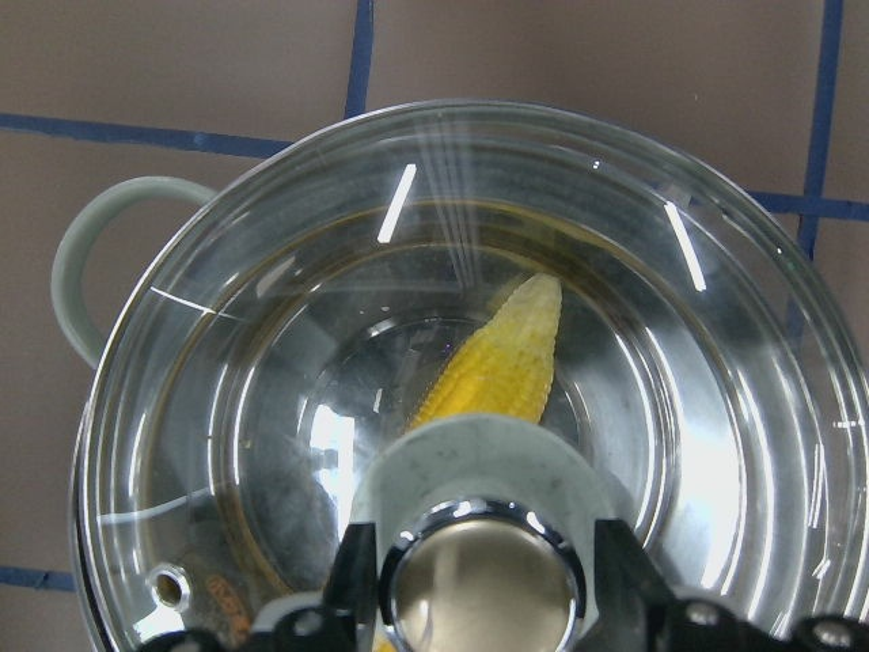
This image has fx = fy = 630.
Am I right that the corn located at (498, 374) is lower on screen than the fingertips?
No

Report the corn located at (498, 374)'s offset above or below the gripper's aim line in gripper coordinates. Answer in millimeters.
Up: 33 millimeters

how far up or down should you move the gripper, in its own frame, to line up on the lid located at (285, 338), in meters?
Up: 0.04 meters

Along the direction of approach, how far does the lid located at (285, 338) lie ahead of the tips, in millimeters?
Approximately 101 millimeters

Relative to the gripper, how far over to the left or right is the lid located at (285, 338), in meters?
Left: 0.07 meters

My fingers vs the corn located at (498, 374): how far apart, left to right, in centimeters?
Right: 1 centimeter

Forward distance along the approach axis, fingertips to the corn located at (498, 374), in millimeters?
Approximately 80 millimeters

